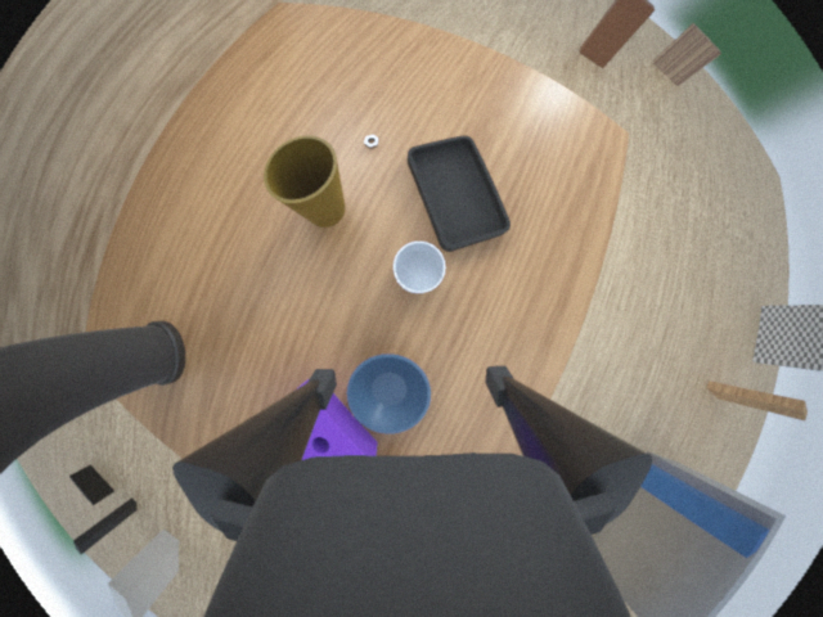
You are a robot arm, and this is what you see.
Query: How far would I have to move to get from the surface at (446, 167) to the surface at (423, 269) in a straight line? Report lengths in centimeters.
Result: 13 centimeters.
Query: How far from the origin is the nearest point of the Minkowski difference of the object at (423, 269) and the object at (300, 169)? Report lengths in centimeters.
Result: 8 centimeters.
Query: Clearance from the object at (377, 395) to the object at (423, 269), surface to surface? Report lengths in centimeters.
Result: 7 centimeters.
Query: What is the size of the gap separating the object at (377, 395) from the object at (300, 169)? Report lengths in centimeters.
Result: 15 centimeters.
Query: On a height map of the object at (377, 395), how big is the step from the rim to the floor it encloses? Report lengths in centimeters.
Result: 3 centimeters.
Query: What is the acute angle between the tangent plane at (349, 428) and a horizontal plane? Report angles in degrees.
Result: 89 degrees.
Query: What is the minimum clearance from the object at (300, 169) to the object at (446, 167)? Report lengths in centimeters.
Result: 9 centimeters.
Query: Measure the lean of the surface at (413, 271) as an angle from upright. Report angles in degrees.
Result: 90 degrees.
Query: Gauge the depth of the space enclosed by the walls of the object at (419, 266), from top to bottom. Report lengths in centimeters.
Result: 3 centimeters.
